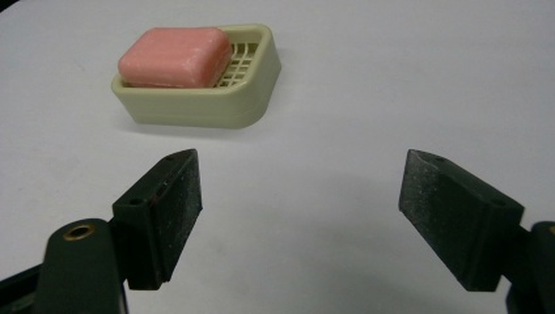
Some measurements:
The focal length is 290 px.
(1) What depth does the camera see the pink rectangular soap bar at [176, 56] at? No need to be exact.
Solution: 8 in
(2) Roughly how far is the pink rectangular soap bar at [176, 56] from the surface at [219, 93] in the actual scene? No need to be exact.
Solution: 2 in
(3) Is the surface at [224, 118] at less than 14 in from the camera?
Solution: Yes
(4) Give me the range from the camera to the surface at [207, 270]. No need to be exact.
Solution: 6 in
(5) Check: the surface at [219, 93] nearer than 14 in to camera?
Solution: Yes
(6) Is the distance from the camera to the surface at [287, 72] smaller than the distance from the camera to the surface at [236, 255]?
Solution: No
(7) The surface at [368, 267] or the surface at [553, 105]: which one is farther away from the camera?
Solution: The surface at [553, 105]
